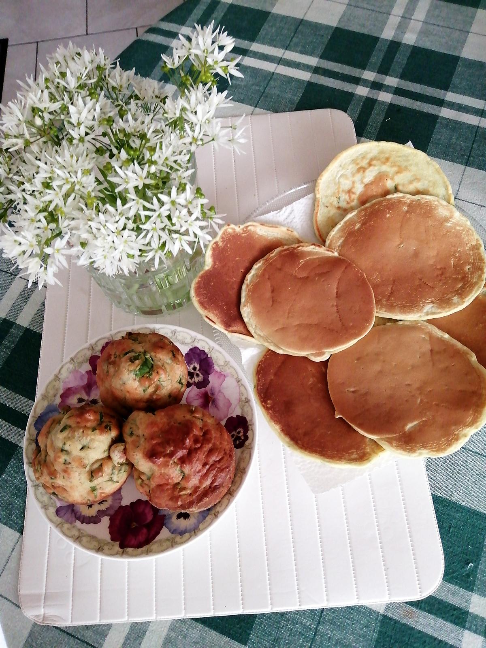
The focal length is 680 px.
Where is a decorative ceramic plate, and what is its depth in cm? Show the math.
Pixel: (160, 522)
Opposite edges: (73, 544), (220, 349)
Apparent size = sqrt((220 - 73)^2 + (544 - 349)^2) = 244 px
Physical size ≈ 19.3 cm
Distance from the camera = focal length * physical size / apparent size = 680 * 19.3 / 244 = 53.8 cm
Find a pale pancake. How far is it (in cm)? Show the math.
Pixel: (373, 181)
Opposite edges: (316, 196), (437, 164)
Apparent size = sqrt((437 - 316)^2 + (196 - 164)^2) = 125 px
Physical size ≈ 11.0 cm
Distance from the camera = focal length * physical size / apparent size = 680 * 11.0 / 125 = 59.8 cm
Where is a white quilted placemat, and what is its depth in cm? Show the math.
Pixel: (275, 494)
Opposite edges: (236, 611), (252, 117)
Apparent size = sqrt((252 - 236)^2 + (611 - 117)^2) = 494 px
Physical size ≈ 40.1 cm
Distance from the camera = focal length * physical size / apparent size = 680 * 40.1 / 494 = 55.2 cm
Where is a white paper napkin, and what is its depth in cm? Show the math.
Pixel: (253, 354)
Opposite edges: (274, 211), (320, 491)
Apparent size = sqrt((320 - 274)^2 + (491 - 211)^2) = 284 px
Physical size ≈ 24.1 cm
Distance from the camera = focal length * physical size / apparent size = 680 * 24.1 / 284 = 57.7 cm
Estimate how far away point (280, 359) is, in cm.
56.6
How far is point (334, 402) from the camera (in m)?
0.543
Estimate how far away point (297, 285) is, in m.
0.554
